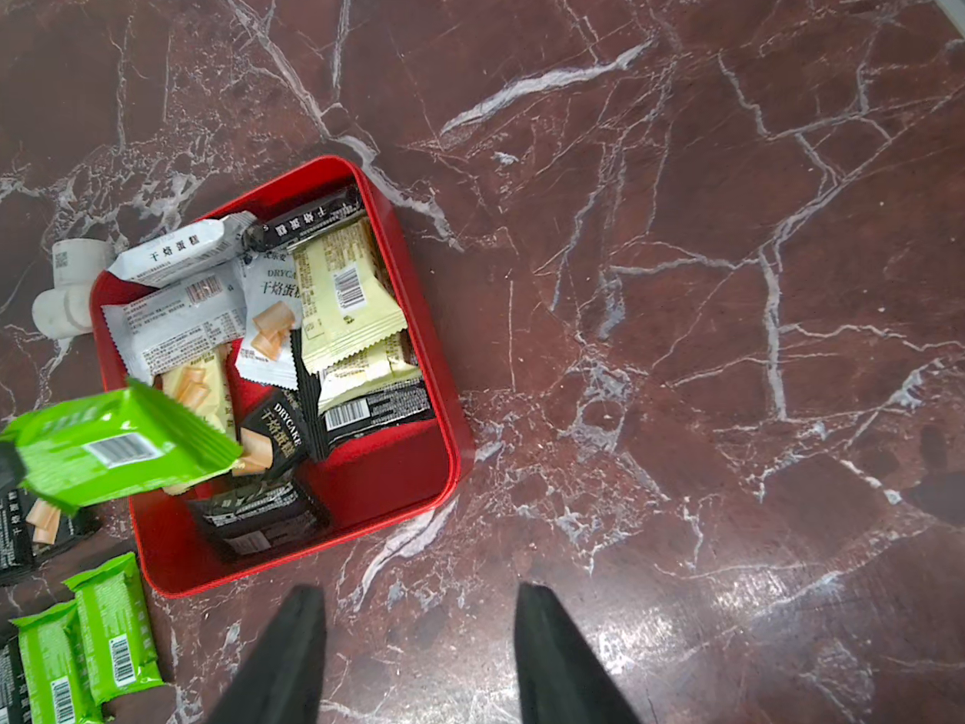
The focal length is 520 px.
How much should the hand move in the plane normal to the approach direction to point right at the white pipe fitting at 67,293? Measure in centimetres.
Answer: 24.0 cm left and 5.8 cm down
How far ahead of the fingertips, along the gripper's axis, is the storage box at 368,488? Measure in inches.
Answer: Approximately 6.8 in
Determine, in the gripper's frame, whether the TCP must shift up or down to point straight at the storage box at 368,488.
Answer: Down
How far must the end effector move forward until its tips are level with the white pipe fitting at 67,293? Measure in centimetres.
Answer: Approximately 25.7 cm
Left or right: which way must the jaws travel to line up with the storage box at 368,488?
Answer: Left
